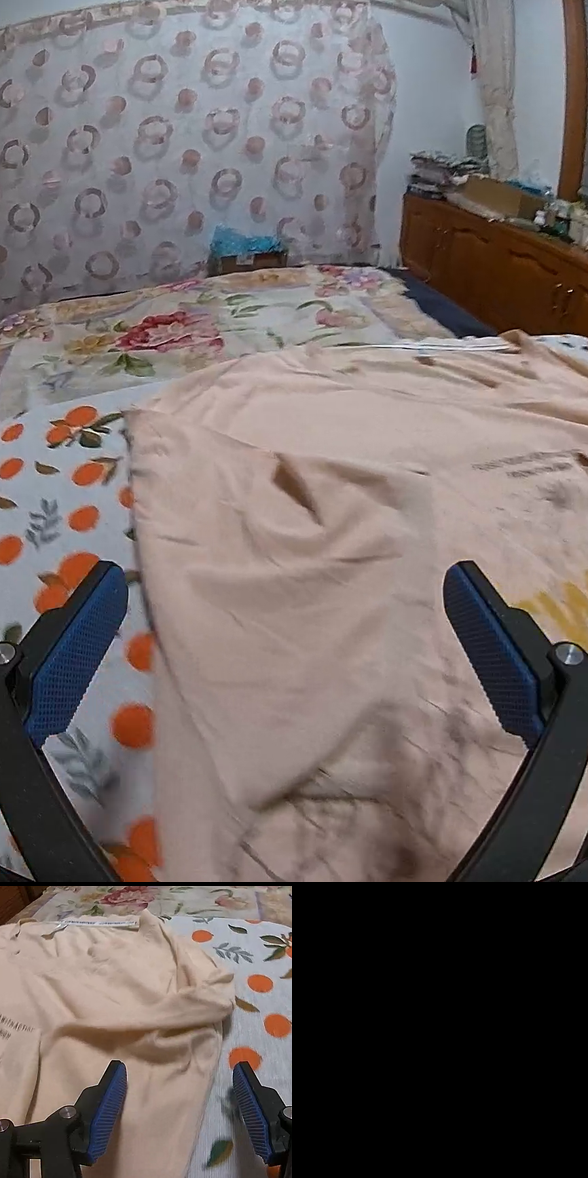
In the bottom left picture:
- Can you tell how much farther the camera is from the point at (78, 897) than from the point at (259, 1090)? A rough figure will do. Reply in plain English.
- By about 959 millimeters.
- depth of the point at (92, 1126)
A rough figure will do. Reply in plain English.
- Roughly 79 millimeters from the viewpoint.
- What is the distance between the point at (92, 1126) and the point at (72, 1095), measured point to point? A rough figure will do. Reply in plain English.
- Roughly 64 millimeters in a straight line.
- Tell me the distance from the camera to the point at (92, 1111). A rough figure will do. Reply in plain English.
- I'd estimate 86 millimeters.
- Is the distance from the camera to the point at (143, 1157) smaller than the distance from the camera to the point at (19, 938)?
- yes
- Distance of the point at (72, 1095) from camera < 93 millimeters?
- no
